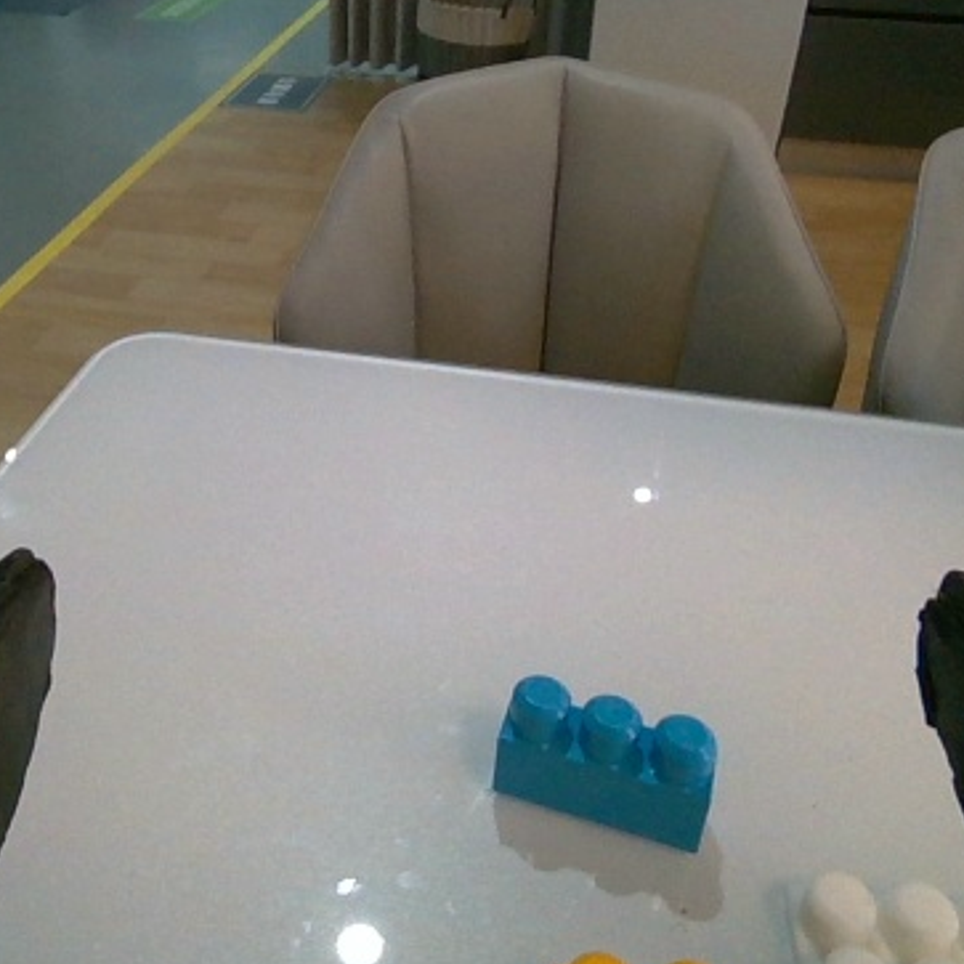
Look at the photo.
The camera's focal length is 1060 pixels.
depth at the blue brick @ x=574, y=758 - 18.0 in.
